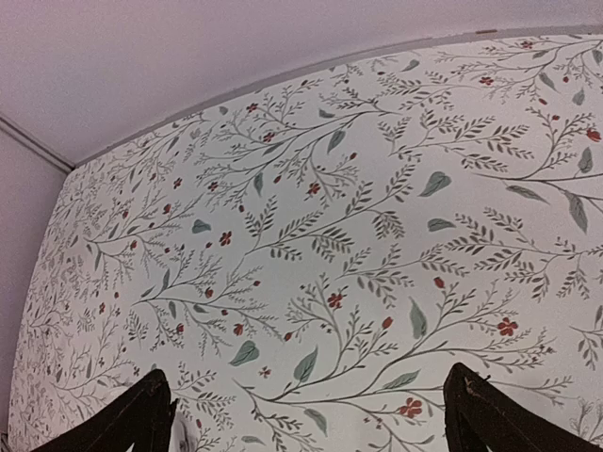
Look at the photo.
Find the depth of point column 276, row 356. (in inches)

Around 10.1 inches

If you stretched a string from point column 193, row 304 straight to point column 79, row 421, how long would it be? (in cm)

Around 28.5 centimetres

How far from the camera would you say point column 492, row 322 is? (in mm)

Around 198 millimetres

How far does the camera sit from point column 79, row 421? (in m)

Around 0.323 metres

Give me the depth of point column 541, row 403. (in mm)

Around 156 millimetres

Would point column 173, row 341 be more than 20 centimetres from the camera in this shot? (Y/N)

Y

